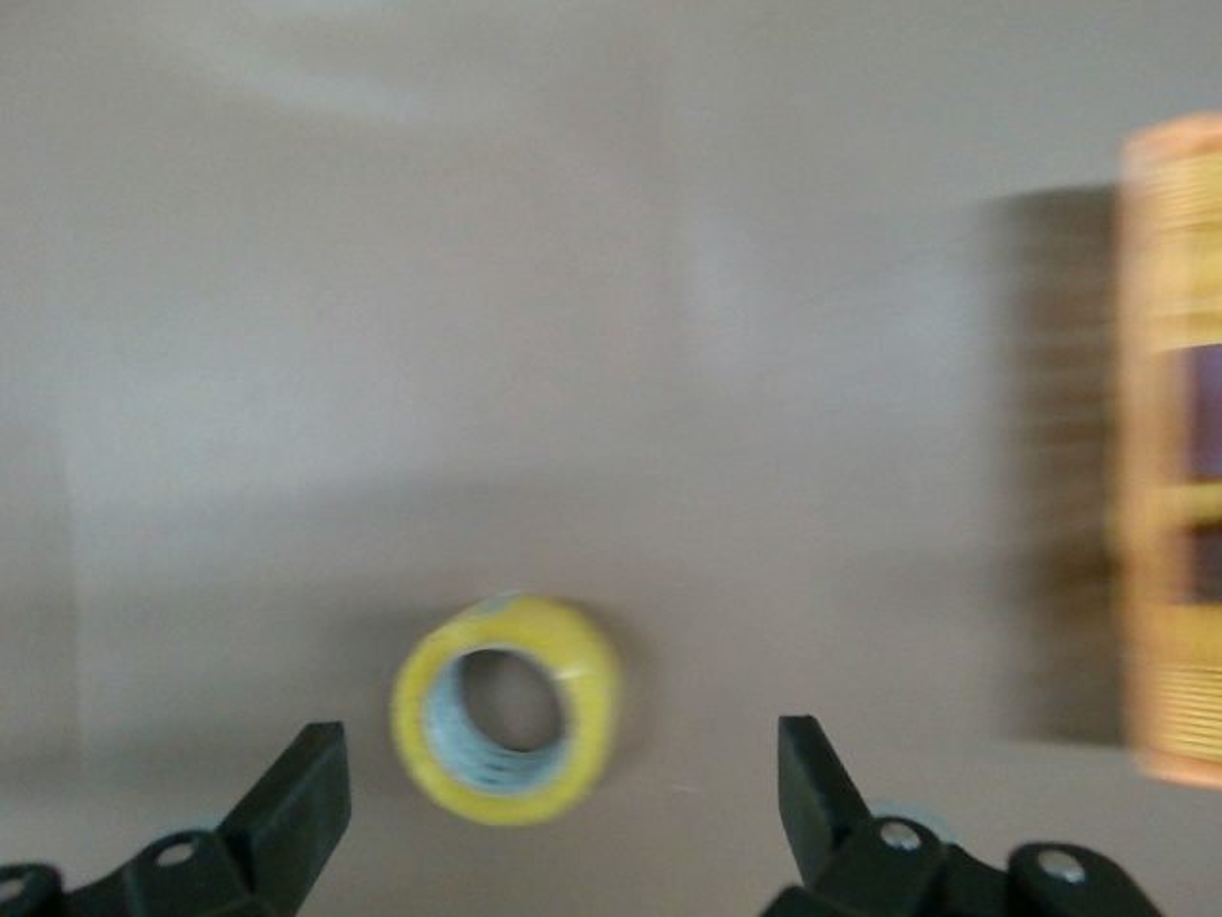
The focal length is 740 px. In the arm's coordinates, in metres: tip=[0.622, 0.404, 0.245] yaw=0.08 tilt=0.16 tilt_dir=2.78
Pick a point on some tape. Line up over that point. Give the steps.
Tape: at (510, 709)
Spot straight below the gripper: (657, 546)
Gap right in the picture: about -0.085 m
Gap up in the picture: about -0.094 m
Picture right, in the arm's axes = (cos(yaw), sin(yaw)) = (cos(0.08), sin(0.08)) = (0.997, 0.080)
Picture up, in the arm's axes = (-sin(yaw), cos(yaw)) = (-0.080, 0.997)
Move = gap right * picture right + gap up * picture up = -0.085 * (0.997, 0.080) + (-0.094) * (-0.080, 0.997) = (-0.077, -0.101) m
New position = tip + move = (0.622, 0.404) + (-0.077, -0.101) = (0.545, 0.303) m
Length of the move = sqrt((-0.077)^2 + (-0.101)^2) = 0.127 m
Already lined up (within 0.02 m)? 0.127 >= 0.02, so no
